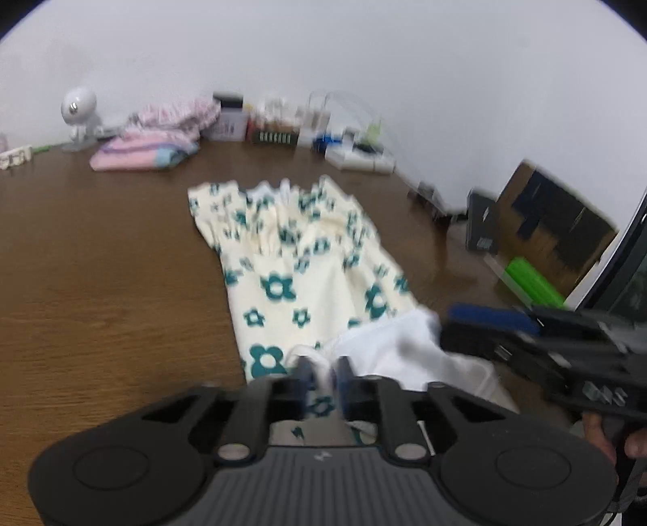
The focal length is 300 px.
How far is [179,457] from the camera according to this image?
0.053 metres

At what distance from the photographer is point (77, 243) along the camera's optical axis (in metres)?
0.222

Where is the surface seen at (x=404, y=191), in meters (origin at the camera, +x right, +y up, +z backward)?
(0.164, 0.194, -0.553)

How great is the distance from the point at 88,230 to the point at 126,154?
0.643ft

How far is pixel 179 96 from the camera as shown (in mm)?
502

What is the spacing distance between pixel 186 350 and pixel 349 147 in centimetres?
56.3

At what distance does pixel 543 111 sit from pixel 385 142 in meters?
0.764

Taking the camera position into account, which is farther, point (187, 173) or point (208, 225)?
point (187, 173)

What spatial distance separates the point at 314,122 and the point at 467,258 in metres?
0.467

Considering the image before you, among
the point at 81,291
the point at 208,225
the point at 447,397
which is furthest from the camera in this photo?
the point at 208,225

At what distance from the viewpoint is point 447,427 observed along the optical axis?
6.8cm

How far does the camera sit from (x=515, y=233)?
0.753m

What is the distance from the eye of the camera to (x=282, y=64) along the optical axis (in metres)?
0.531

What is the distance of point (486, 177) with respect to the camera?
97.2 centimetres

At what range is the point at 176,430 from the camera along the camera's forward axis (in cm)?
6.3

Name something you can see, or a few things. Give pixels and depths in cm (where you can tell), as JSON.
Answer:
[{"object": "white round-headed figurine", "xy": [79, 117]}, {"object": "dark wooden table", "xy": [100, 283], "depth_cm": 19.8}, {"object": "white power strip", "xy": [360, 159], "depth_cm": 56.3}]

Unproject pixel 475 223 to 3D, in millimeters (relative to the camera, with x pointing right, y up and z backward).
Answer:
(210, 92, -363)

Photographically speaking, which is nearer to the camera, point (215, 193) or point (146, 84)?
point (215, 193)
